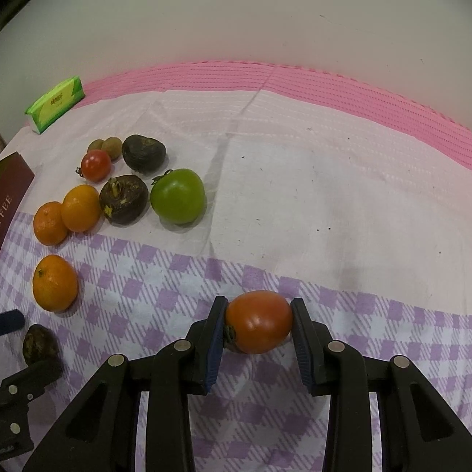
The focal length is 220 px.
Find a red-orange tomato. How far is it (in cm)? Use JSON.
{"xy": [259, 321], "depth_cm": 9.7}
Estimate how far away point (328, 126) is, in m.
0.218
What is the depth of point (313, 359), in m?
0.074
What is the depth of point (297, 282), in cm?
13.4
